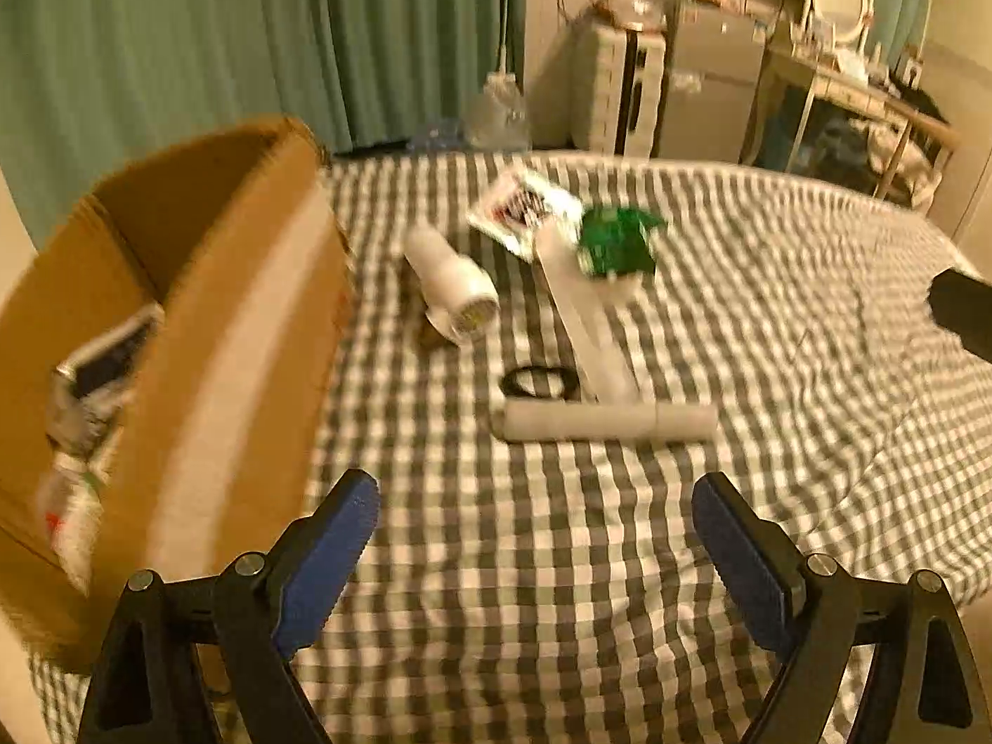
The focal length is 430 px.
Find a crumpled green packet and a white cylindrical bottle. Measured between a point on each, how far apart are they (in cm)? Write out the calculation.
Crumpled green packet: pixel (615, 239), depth ~ 27.8 cm
White cylindrical bottle: pixel (453, 284), depth ~ 26.2 cm
Offset across the image ~ 10.9 cm
Depth offset = 27.8 - 26.2 = 1.6 cm
Distance = sqrt(offset across the image**2 + depth offset**2) = sqrt(10.9**2 + 1.6**2) = 11.0 cm
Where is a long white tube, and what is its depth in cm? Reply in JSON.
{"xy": [608, 421], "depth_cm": 23.8}
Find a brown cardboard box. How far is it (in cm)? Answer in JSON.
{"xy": [220, 327], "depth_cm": 13.2}
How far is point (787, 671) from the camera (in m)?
0.043
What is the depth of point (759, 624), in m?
0.062
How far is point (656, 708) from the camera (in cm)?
14.0
